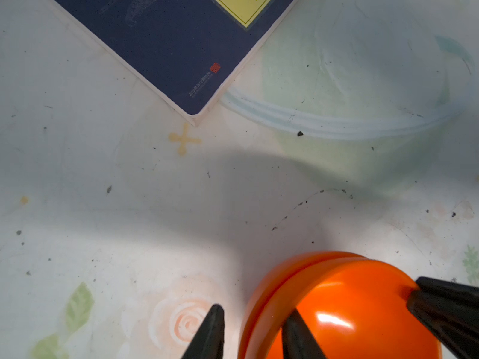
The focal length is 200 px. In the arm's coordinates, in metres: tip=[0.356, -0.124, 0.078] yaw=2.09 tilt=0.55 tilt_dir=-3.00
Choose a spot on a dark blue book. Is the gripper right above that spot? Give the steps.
Dark blue book: pixel (183, 44)
Going straight down, the gripper lands at: (235, 262)
Gap right in the picture ~ -0.038 m
Gap up in the picture ~ 0.149 m
Picture right, in the arm's axes = (cos(yaw), sin(yaw)) = (cos(2.09), sin(2.09)) = (-0.496, 0.868)
Picture up, in the arm's axes = (-sin(yaw), cos(yaw)) = (-0.868, -0.496)
Move = gap right * picture right + gap up * picture up = -0.038 * (-0.496, 0.868) + 0.149 * (-0.868, -0.496) = (-0.110, -0.107) m
New position = tip + move = (0.356, -0.124) + (-0.110, -0.107) = (0.246, -0.231) m
Distance to move = sqrt((-0.110)**2 + (-0.107)**2) = 0.153 m
Lined up (within 0.02 m)? 0.153 >= 0.02, so no
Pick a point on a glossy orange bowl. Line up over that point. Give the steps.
Glossy orange bowl: pixel (347, 292)
Going straight down, the gripper lands at: (235, 262)
Gap right in the picture ~ 0.070 m
Gap up in the picture ~ -0.013 m
Picture right, in the arm's axes = (cos(yaw), sin(yaw)) = (cos(2.09), sin(2.09)) = (-0.496, 0.868)
Picture up, in the arm's axes = (-sin(yaw), cos(yaw)) = (-0.868, -0.496)
Move = gap right * picture right + gap up * picture up = 0.070 * (-0.496, 0.868) + (-0.013) * (-0.868, -0.496) = (-0.023, 0.067) m
New position = tip + move = (0.356, -0.124) + (-0.023, 0.067) = (0.333, -0.057) m
Distance to move = sqrt((-0.023)**2 + 0.067**2) = 0.071 m
Lined up to begin with (within 0.02 m)? 0.071 >= 0.02, so no
